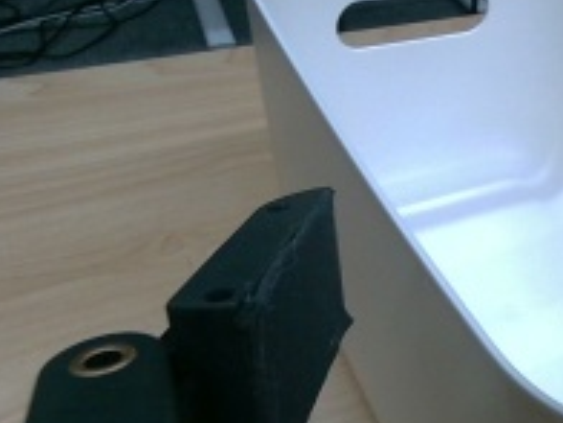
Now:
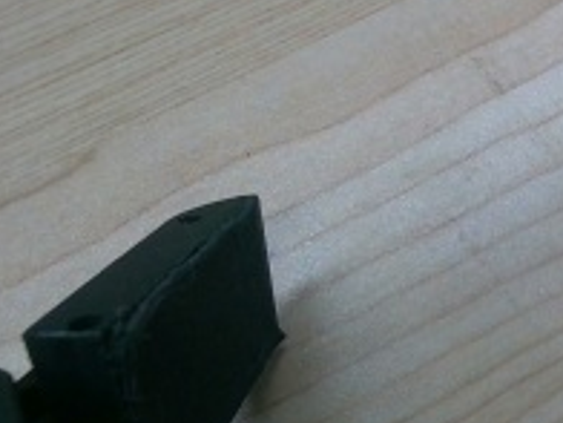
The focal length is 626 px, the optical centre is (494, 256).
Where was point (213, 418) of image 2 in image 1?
on the gripper
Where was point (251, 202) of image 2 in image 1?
on the gripper
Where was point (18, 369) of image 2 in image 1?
on the gripper
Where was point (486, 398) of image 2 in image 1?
out of view
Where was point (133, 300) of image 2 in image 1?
on the gripper
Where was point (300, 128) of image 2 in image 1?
out of view
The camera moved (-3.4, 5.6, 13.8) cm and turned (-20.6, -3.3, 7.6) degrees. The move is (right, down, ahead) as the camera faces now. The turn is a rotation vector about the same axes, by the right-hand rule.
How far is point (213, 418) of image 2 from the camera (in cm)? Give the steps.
Match in image 1: it moves with the camera, so can't triangulate
Estimated depth: about 7.7 cm
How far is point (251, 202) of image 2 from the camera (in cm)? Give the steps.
Match in image 1: it moves with the camera, so can't triangulate
Estimated depth: about 8.8 cm
